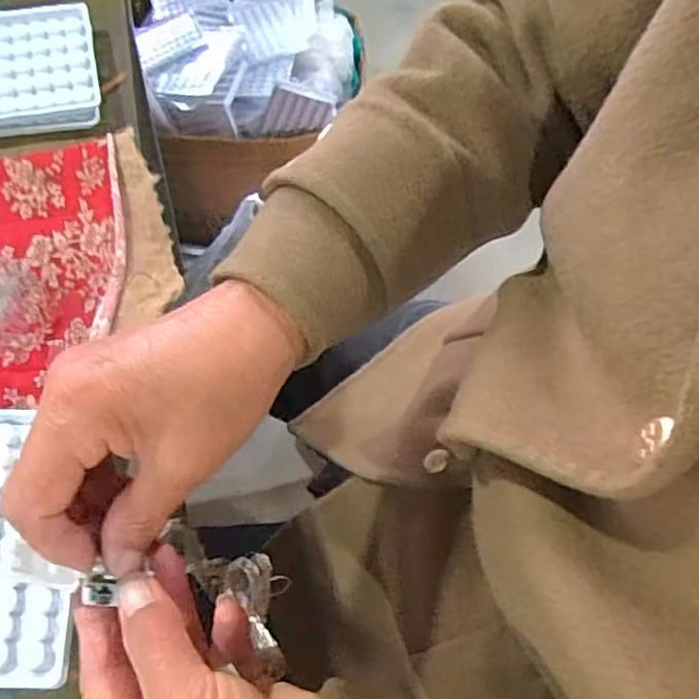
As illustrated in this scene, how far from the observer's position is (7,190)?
375 millimetres

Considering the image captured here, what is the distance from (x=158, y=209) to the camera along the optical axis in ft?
1.250

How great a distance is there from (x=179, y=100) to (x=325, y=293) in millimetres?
816

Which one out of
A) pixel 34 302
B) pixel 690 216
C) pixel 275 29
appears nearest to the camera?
pixel 690 216

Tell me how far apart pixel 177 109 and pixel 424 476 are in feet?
2.596

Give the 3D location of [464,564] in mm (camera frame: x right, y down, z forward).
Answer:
(59, 113, 331)

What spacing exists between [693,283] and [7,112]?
15.65 inches

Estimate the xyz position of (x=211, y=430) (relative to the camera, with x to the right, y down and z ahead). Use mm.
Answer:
(-51, 30, 231)

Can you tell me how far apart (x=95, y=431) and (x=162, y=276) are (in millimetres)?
160

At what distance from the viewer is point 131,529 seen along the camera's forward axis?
0.237 metres

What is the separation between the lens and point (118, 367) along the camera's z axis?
22.2cm

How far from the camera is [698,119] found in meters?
0.197

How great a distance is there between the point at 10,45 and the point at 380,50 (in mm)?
1269

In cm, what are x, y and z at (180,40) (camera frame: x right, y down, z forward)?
(-25.5, -45.1, 99.2)

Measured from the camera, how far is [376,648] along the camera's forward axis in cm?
39.7

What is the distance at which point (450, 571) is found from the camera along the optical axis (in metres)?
0.336

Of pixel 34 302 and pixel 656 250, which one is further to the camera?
pixel 34 302

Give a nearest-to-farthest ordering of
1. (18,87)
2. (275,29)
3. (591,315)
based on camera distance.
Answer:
(591,315) → (18,87) → (275,29)

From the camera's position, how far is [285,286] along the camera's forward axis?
0.247 metres

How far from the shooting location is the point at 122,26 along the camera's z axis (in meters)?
0.474

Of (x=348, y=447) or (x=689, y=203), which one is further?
(x=348, y=447)

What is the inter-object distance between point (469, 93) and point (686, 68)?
108 mm

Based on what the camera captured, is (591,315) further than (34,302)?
No
